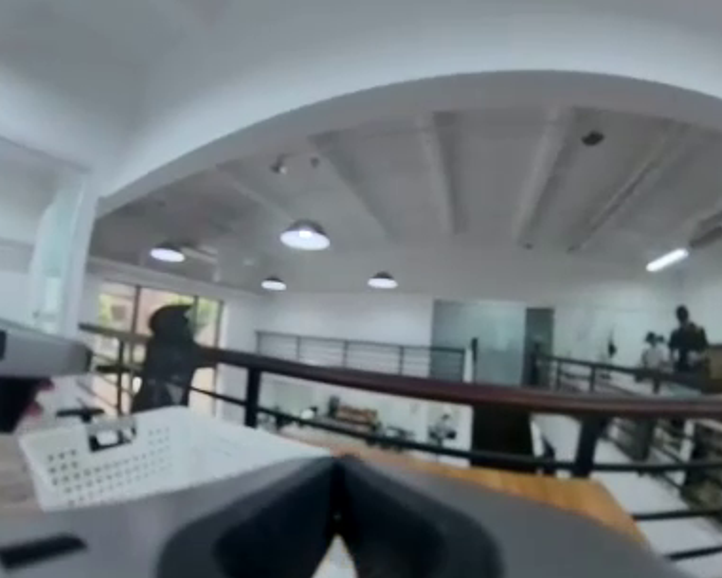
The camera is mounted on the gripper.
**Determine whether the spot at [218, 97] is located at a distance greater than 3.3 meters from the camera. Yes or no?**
No

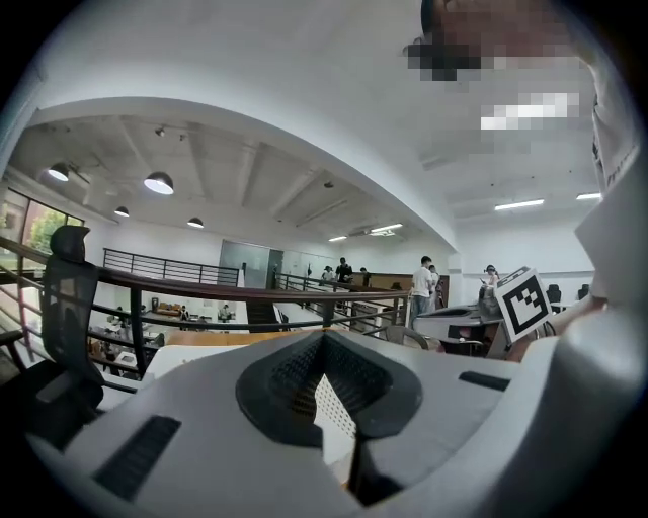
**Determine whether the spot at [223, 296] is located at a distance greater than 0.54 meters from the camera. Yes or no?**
Yes

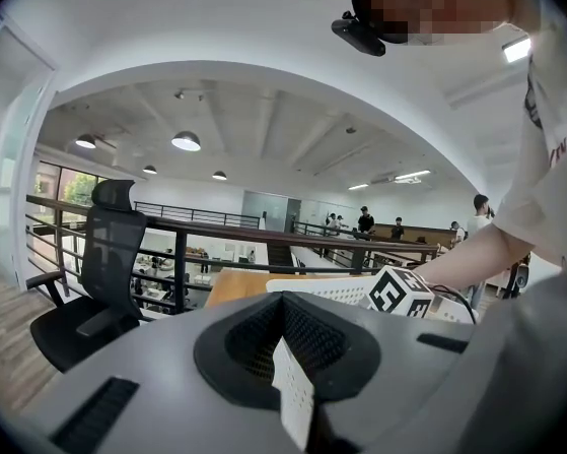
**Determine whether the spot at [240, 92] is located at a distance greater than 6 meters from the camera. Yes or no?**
No

